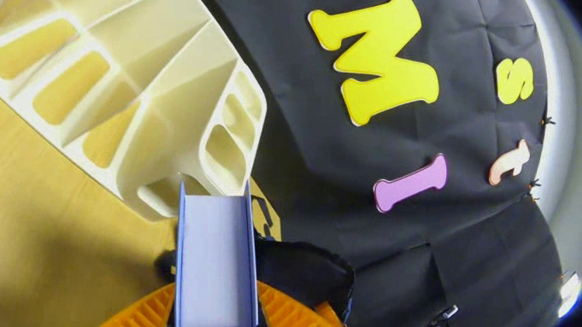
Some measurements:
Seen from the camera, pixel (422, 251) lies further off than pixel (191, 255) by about 75 cm.
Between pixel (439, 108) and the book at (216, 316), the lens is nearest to the book at (216, 316).
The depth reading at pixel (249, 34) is 53 cm.
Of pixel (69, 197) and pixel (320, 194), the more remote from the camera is pixel (320, 194).
